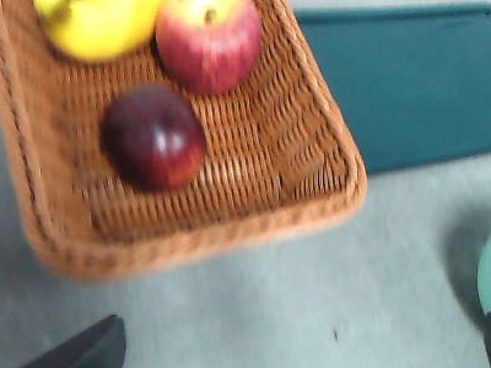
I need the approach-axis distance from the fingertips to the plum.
0.200 metres.
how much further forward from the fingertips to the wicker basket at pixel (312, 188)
0.241 metres.
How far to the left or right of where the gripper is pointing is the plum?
Left by 0.086 metres.
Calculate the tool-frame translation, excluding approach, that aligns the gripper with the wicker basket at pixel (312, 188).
Right by 0.002 metres, then down by 0.055 metres.
